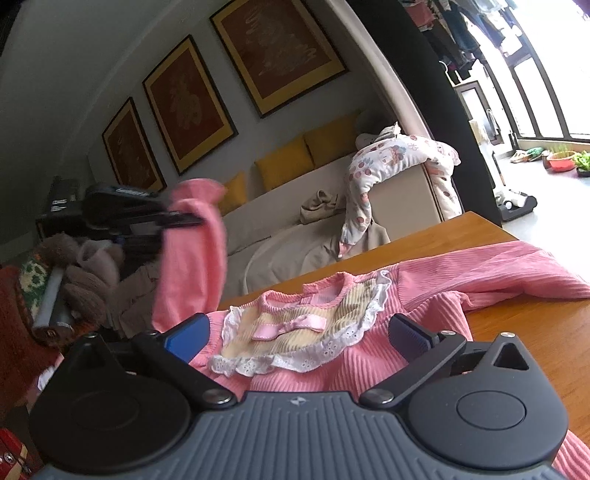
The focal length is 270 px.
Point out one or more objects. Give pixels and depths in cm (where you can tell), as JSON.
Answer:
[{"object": "sofa", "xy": [295, 222]}, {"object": "printed garment", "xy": [387, 159], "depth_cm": 80.2}, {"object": "wooden counter", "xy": [516, 325], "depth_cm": 15.4}, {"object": "small pink bow", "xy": [291, 327]}]

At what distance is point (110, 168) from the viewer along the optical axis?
244.5 cm

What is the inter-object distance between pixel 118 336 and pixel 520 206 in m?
3.070

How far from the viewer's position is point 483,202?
1.173 m

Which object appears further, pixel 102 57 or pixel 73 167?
pixel 73 167

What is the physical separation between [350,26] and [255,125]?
101.0 centimetres

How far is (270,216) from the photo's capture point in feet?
5.688

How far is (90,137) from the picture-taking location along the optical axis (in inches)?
90.62

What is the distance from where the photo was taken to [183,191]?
270 mm

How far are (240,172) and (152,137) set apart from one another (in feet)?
3.411

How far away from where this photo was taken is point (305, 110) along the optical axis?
5.345 feet

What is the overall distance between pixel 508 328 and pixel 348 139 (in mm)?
1511

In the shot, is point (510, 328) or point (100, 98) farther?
point (100, 98)

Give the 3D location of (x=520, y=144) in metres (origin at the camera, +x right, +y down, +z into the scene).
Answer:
(2.774, -1.318, 2.392)

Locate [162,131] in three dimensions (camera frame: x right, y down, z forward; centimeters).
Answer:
(-119.4, -105.2, 205.1)

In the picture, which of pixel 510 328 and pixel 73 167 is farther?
pixel 73 167

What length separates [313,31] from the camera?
4.561ft

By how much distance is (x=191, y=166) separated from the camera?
2.075 meters
